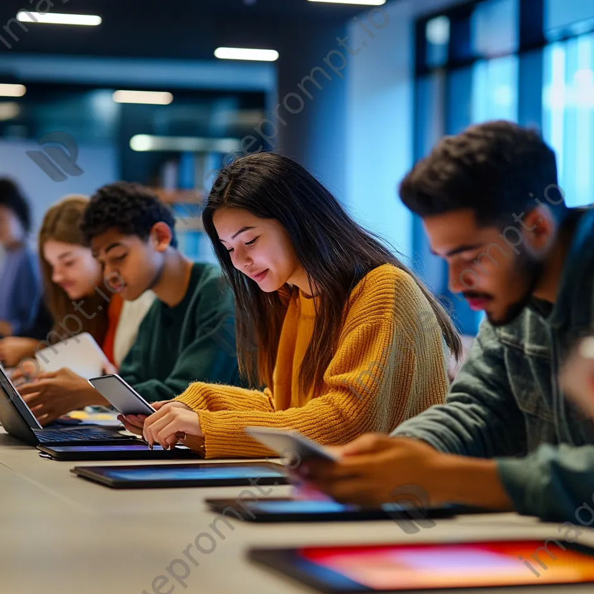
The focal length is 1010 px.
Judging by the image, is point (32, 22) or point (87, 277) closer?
point (87, 277)

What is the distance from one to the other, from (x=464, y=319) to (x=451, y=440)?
6096 mm

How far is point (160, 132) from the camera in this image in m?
9.59

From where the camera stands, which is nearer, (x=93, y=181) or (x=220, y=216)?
(x=220, y=216)

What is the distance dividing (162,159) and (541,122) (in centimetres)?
406

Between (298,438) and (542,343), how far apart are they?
0.47m

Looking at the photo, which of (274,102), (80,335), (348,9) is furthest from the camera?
(274,102)

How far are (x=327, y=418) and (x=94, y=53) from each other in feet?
24.7

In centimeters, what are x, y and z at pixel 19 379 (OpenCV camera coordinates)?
(-92, 27, 338)

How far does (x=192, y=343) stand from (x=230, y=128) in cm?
706

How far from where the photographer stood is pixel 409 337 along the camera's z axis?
213cm

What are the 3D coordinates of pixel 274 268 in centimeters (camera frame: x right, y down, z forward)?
(-5, -7, 229)

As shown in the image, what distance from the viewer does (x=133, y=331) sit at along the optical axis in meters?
3.57

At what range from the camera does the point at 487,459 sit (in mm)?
1311

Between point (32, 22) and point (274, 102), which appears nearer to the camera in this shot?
point (32, 22)

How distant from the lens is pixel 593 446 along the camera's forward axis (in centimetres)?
133

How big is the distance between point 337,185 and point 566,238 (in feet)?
18.6

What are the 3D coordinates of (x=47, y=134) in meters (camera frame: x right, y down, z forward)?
(-2.31, -1.51, 9.41)

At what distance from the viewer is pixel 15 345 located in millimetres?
4174

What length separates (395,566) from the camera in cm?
115

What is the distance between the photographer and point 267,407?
247 centimetres

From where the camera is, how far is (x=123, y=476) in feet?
5.86

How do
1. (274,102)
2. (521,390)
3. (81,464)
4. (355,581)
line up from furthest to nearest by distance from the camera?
(274,102) → (81,464) → (521,390) → (355,581)
